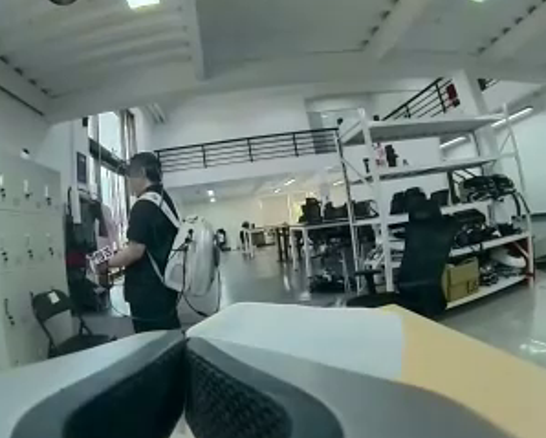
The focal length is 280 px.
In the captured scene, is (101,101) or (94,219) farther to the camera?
(94,219)

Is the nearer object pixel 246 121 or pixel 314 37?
pixel 314 37

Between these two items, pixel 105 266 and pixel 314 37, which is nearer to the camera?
pixel 105 266

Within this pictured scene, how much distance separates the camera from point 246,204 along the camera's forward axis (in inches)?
221.29

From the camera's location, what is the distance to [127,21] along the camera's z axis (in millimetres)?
1674

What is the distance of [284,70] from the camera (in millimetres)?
2748

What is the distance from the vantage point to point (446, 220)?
183.5 centimetres

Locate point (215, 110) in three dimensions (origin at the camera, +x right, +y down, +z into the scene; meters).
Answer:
(-1.047, -2.098, 5.075)

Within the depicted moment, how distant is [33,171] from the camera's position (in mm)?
1644

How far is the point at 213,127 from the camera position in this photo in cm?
506.7

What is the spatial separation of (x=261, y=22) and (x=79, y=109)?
208.1cm

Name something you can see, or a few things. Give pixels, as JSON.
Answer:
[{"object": "tissue", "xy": [316, 323]}]

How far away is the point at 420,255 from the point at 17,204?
2891 mm

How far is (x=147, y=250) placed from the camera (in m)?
1.32

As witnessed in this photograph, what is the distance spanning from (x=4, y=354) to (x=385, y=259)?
114.54 inches

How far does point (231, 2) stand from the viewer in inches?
71.88

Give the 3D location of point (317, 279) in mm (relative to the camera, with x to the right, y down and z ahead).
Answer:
(503, 660, 3136)

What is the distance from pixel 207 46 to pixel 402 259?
2.48 metres
